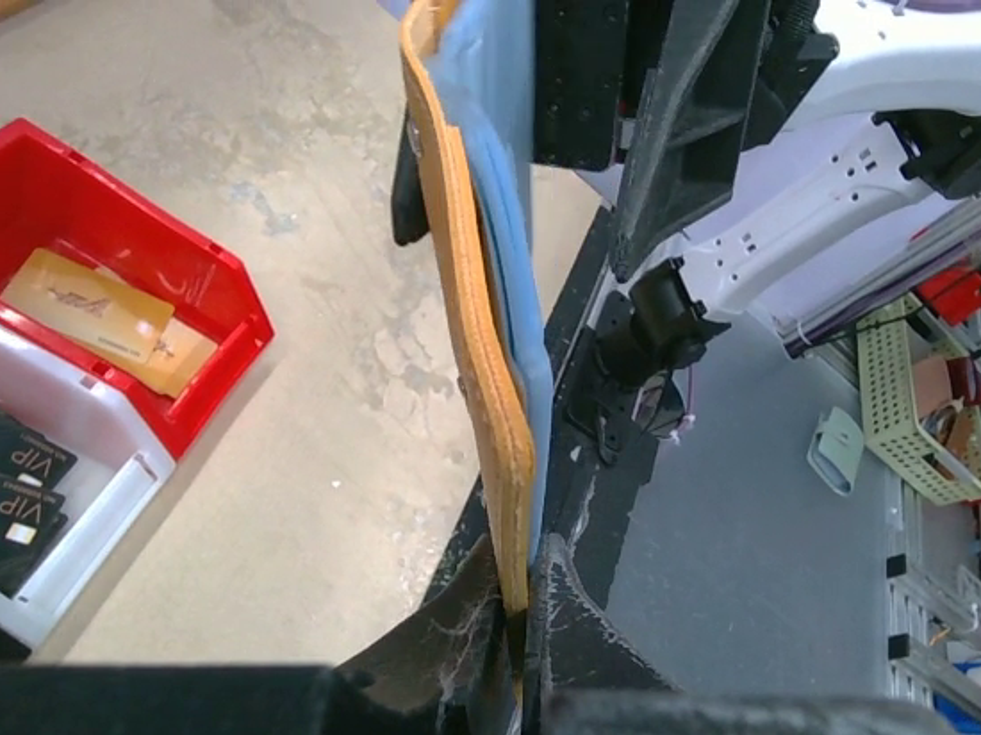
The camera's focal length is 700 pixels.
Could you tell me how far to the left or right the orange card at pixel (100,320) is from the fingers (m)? Left 0.294 m.
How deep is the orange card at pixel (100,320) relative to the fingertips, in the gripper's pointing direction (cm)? 28.0 cm.
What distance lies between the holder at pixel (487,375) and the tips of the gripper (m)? 0.061 m.
